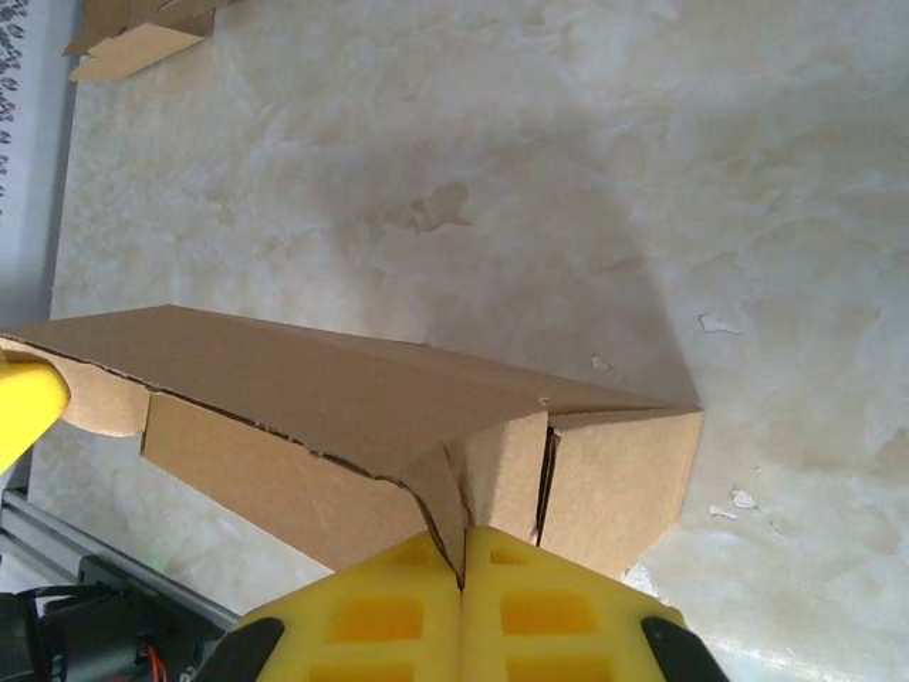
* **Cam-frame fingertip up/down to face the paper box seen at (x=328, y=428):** up
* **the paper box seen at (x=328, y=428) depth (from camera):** 91 mm
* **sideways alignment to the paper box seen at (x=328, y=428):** left by 21 mm
